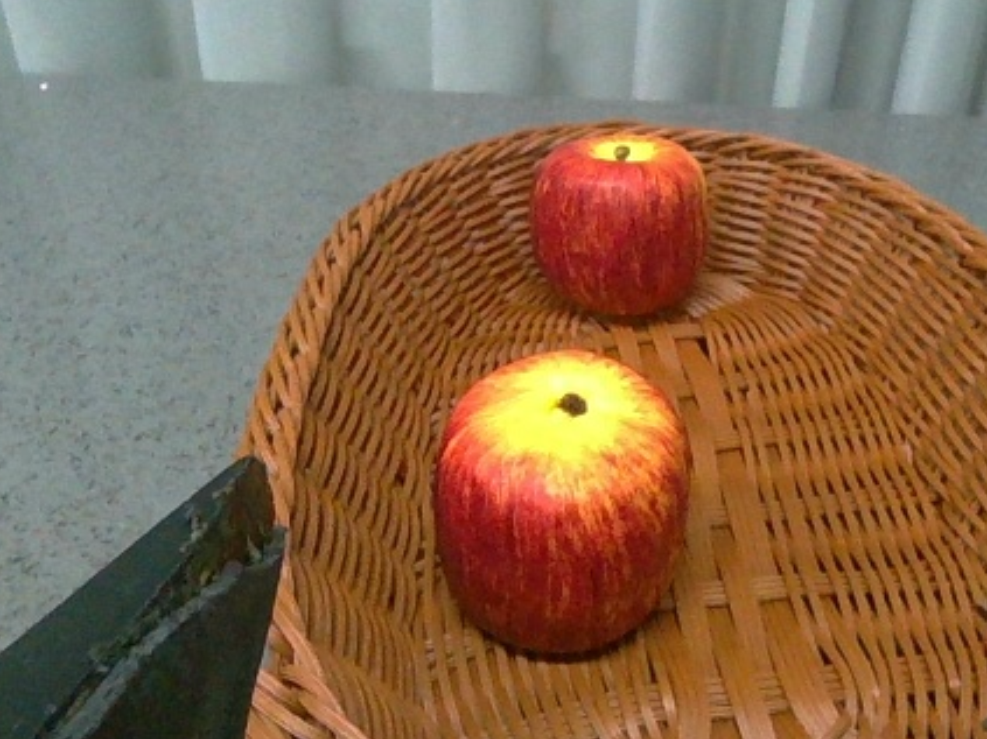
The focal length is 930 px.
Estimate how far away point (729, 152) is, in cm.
40.7
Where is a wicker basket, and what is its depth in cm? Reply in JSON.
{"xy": [855, 653], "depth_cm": 24.5}
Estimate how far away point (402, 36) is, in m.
0.678
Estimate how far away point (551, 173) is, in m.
0.353
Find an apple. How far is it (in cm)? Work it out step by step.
Pixel: (565, 462)
Edges: (562, 350), (562, 653)
Apparent size = 653 - 350 = 303 px
Physical size ~ 7.7 cm
Distance = focal length * physical size / apparent size = 930 * 7.7 / 303 = 23.6 cm
